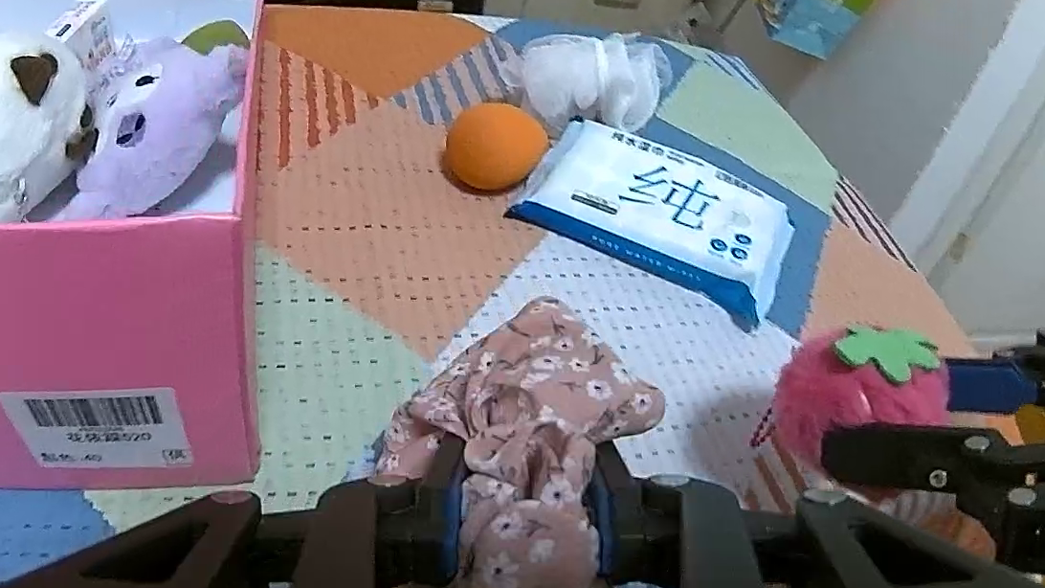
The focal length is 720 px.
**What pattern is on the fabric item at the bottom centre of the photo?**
It has a print of small white flowers on a pink background.

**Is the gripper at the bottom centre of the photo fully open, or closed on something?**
Closed on something

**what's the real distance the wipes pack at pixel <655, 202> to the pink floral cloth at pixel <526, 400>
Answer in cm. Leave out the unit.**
20.5

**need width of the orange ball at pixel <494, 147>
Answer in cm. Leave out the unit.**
4.3

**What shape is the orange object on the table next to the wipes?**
Round, like a ball

